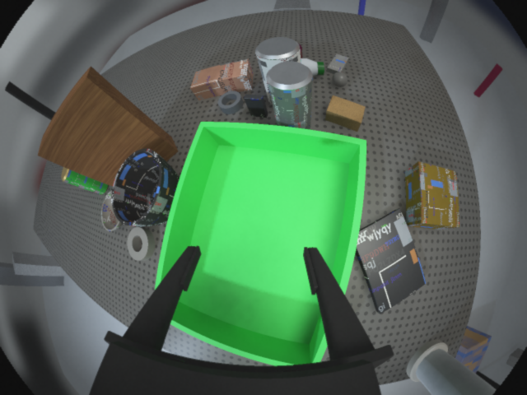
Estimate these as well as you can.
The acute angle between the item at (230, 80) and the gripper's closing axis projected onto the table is 0°.
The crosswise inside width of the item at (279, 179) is 22 centimeters.
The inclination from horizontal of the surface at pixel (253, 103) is 89°.
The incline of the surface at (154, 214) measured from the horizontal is 87°.
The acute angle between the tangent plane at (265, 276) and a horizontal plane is 0°.
